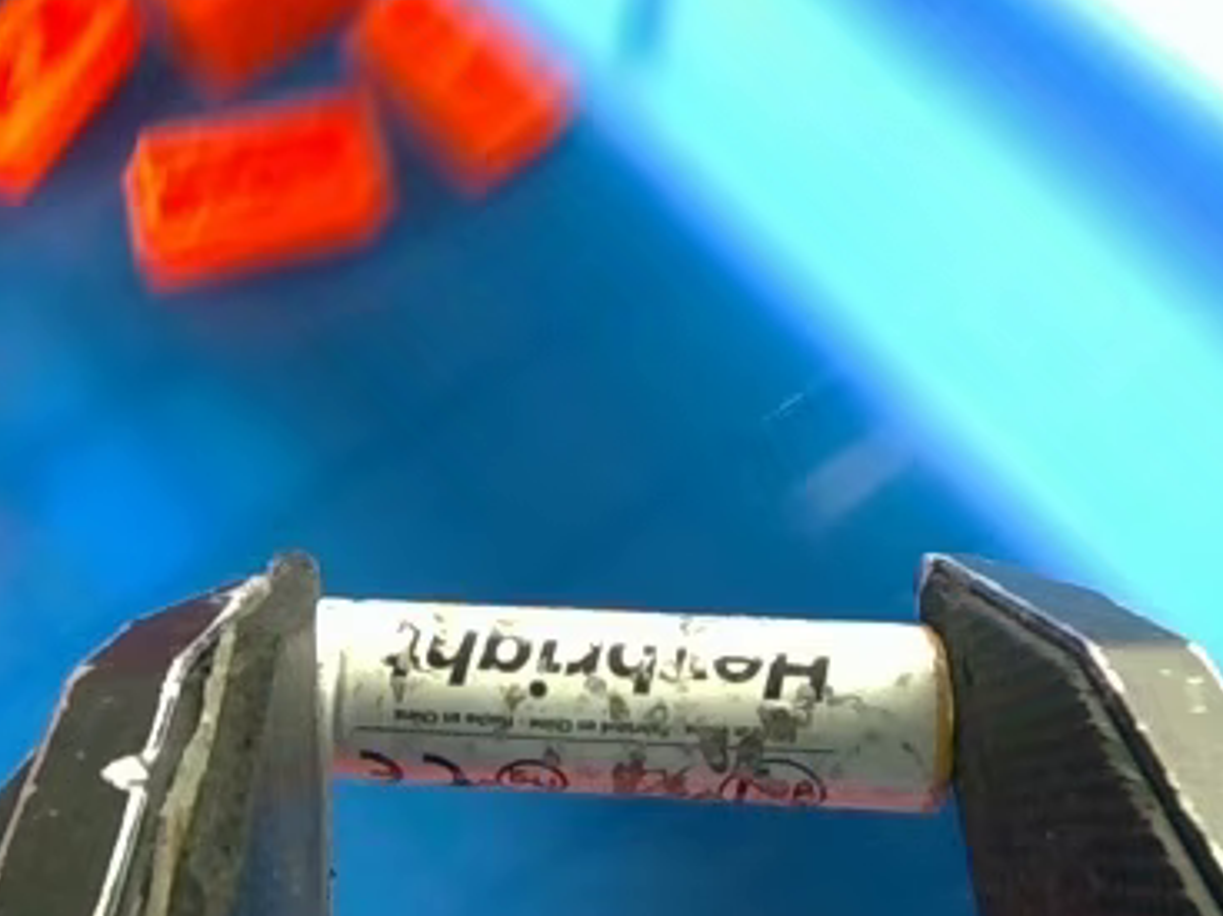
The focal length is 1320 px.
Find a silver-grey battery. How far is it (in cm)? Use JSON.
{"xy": [504, 697], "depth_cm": 9.8}
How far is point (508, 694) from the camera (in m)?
0.098
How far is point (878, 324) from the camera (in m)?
0.158
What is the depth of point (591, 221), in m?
0.175
